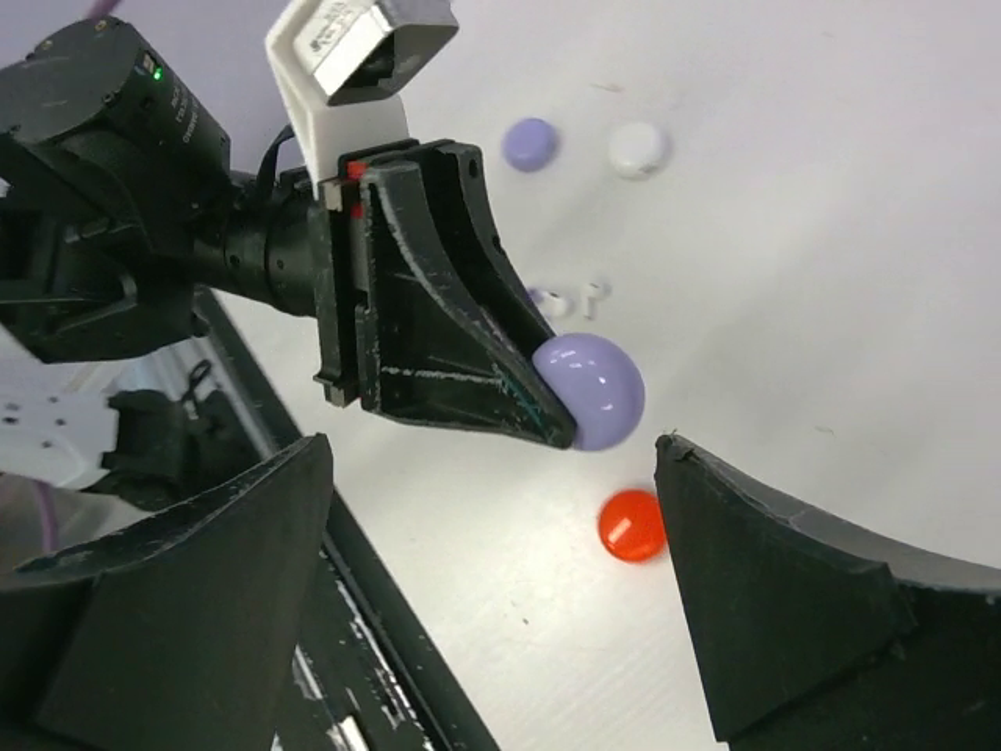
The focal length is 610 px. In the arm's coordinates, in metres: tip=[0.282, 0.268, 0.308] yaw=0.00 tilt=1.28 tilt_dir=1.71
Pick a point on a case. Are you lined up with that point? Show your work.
Case: at (591, 393)
Spot straight below the gripper: (679, 547)
Error right in the image ≈ 0.004 m
Error up in the image ≈ 0.039 m
Image right, in the arm's axes = (cos(yaw), sin(yaw)) = (cos(0.00), sin(0.00)) = (1.000, 0.000)
Image up, in the arm's axes = (-sin(yaw), cos(yaw)) = (0.000, 1.000)
Move = error right * image right + error up * image up = 0.004 * (1.000, 0.000) + 0.039 * (0.000, 1.000) = (0.004, 0.039) m
Target = tip + move = (0.282, 0.268) + (0.004, 0.039) = (0.286, 0.307) m
Length of the move = sqrt(0.004^2 + 0.039^2) = 0.039 m
Lined up (within 0.02 m)? 0.039 >= 0.02, so no
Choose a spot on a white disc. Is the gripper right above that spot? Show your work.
White disc: at (638, 147)
Spot straight below the gripper: (679, 547)
Error right in the image ≈ 0.003 m
Error up in the image ≈ 0.317 m
Image right, in the arm's axes = (cos(yaw), sin(yaw)) = (cos(0.00), sin(0.00)) = (1.000, 0.000)
Image up, in the arm's axes = (-sin(yaw), cos(yaw)) = (0.000, 1.000)
Move = error right * image right + error up * image up = 0.003 * (1.000, 0.000) + 0.317 * (0.000, 1.000) = (0.003, 0.317) m
Target = tip + move = (0.282, 0.268) + (0.003, 0.317) = (0.285, 0.585) m
Length of the move = sqrt(0.003^2 + 0.317^2) = 0.317 m
Lined up (within 0.02 m)? 0.317 >= 0.02, so no
